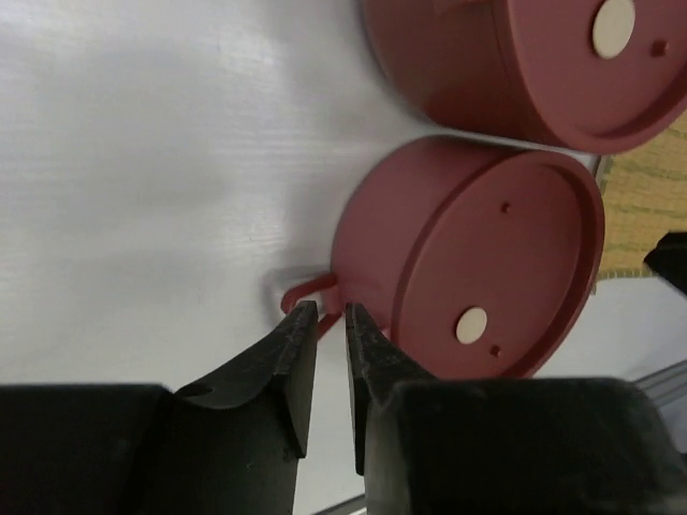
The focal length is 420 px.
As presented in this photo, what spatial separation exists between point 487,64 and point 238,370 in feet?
0.410

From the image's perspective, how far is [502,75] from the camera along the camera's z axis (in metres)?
0.139

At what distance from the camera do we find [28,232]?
0.163m

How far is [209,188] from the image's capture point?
19.1 centimetres

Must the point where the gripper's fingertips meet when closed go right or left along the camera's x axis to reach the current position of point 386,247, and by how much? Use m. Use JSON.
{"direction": "right", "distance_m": 0.025}

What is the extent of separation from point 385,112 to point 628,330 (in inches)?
16.04

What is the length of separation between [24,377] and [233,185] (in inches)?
4.85

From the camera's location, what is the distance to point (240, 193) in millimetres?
198

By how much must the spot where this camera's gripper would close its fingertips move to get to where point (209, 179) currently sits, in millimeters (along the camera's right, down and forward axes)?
(-56, -54, 40)

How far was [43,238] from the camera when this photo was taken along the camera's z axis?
0.544 feet

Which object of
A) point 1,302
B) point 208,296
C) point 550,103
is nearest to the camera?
point 550,103

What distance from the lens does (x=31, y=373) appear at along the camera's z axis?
0.181 m

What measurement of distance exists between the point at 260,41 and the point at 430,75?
0.074 m

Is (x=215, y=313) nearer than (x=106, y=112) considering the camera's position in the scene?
No

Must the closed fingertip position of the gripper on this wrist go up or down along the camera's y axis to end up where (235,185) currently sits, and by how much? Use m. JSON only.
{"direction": "up", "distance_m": 0.053}

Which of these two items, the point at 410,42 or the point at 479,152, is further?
the point at 479,152

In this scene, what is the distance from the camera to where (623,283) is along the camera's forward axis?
41.2cm

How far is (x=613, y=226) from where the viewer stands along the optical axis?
1.157ft

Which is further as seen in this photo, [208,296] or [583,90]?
[208,296]

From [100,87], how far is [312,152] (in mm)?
93

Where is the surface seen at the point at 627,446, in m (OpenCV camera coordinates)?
(0.022, 0.015, 0.033)

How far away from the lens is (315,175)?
21.3cm

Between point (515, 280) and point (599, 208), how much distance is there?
0.199ft

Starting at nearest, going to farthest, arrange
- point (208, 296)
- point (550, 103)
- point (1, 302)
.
1. point (550, 103)
2. point (1, 302)
3. point (208, 296)

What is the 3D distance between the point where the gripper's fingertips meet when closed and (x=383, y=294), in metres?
0.053

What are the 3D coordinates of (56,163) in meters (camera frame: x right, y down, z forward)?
(-0.111, -0.038, 0.160)

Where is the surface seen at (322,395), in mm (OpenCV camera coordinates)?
(-15, 84, 268)
